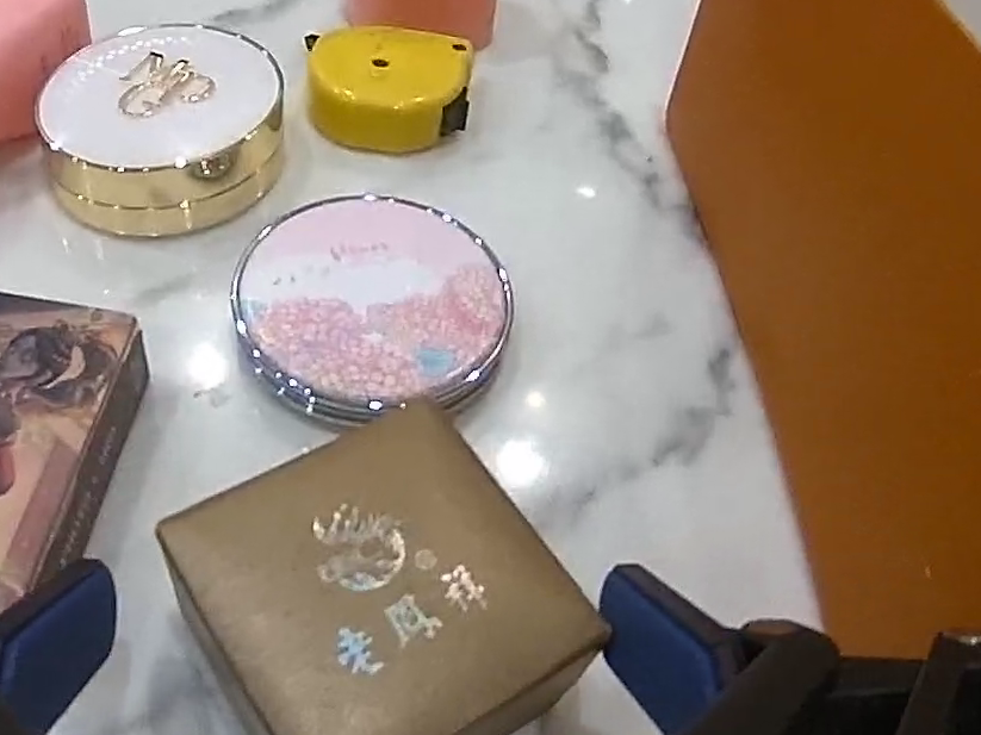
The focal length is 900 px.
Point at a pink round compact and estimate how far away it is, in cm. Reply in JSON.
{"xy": [372, 307], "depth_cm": 21.8}
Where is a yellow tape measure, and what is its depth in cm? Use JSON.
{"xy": [390, 87], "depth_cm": 26.6}
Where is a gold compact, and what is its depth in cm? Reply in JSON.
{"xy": [161, 129], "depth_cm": 23.6}
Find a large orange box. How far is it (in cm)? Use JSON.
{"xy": [972, 325], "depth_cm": 13.6}
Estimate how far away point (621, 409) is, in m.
0.220
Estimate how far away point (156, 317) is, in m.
0.230
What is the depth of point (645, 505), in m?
0.203
